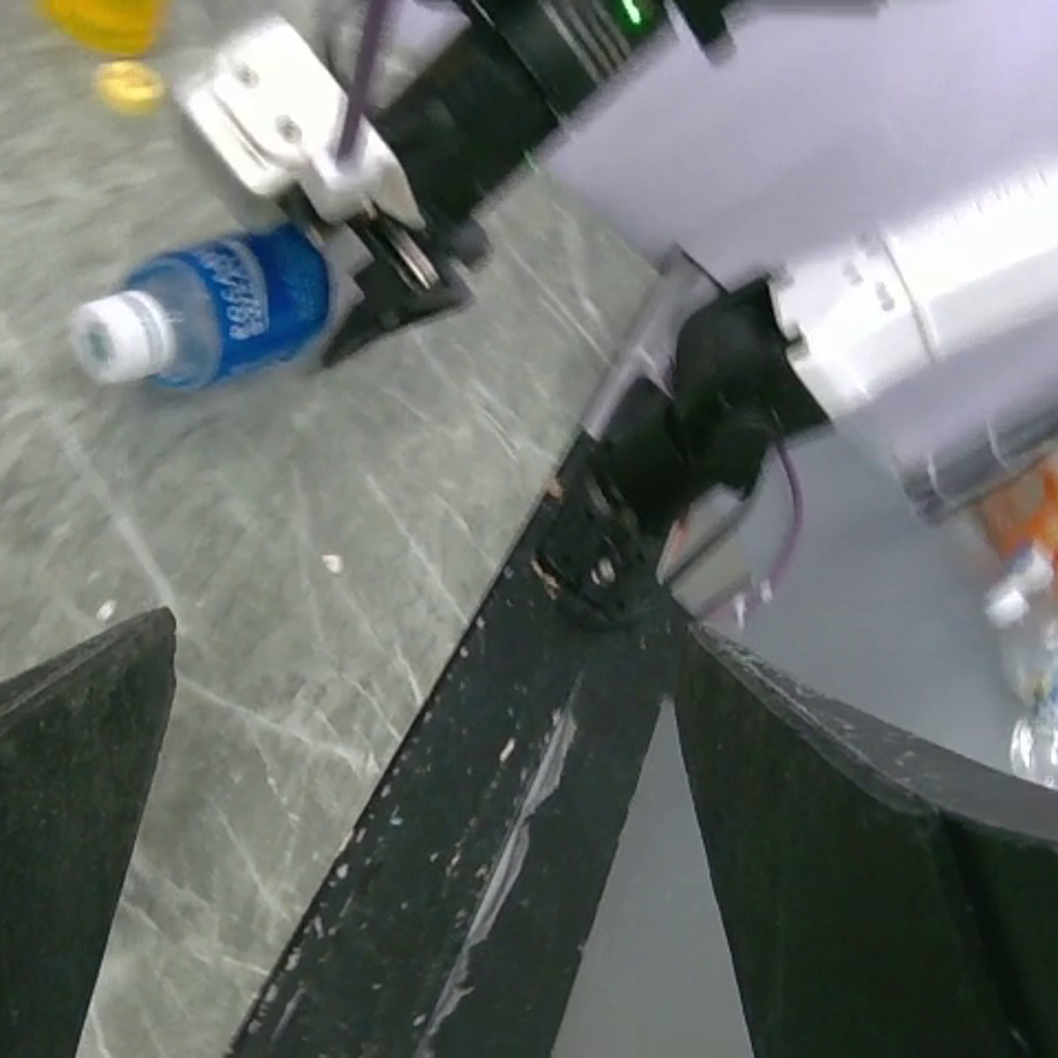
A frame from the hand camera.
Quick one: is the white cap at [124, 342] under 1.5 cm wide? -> no
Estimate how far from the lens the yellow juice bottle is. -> around 48.0 cm
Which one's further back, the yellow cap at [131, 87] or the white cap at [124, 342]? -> the yellow cap
